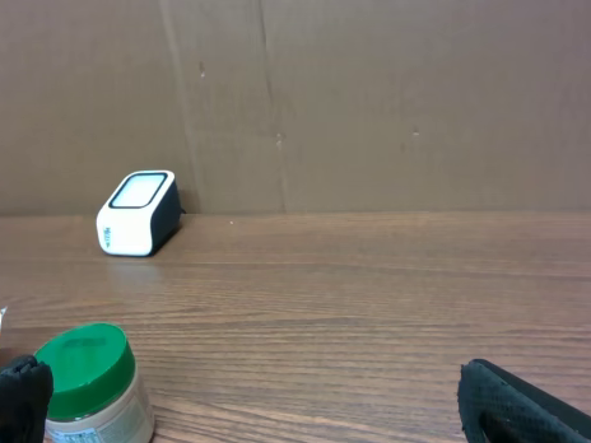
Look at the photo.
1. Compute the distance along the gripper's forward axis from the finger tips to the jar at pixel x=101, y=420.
roughly 0.113 metres
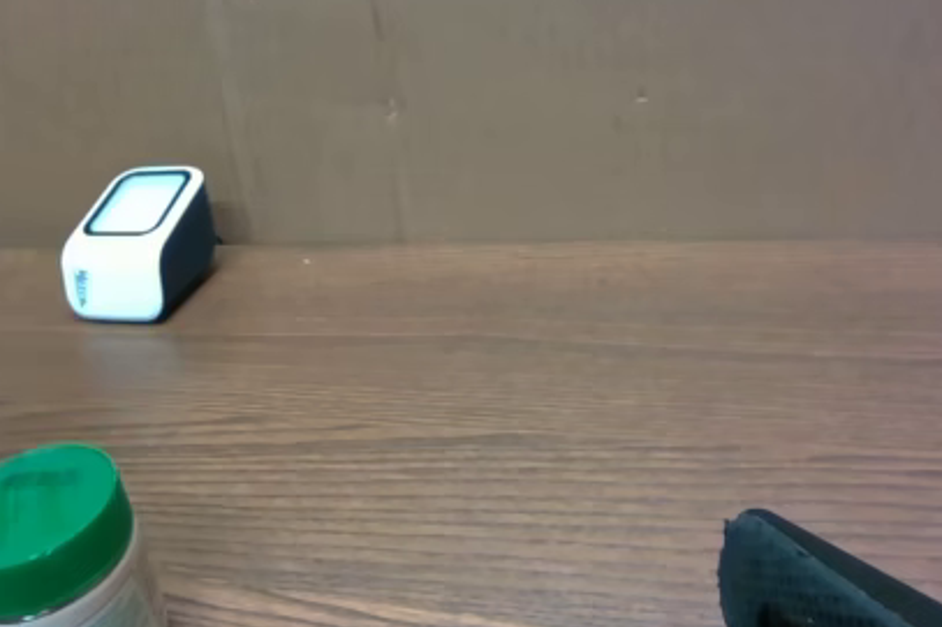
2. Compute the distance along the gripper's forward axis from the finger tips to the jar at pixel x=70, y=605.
roughly 0.114 metres
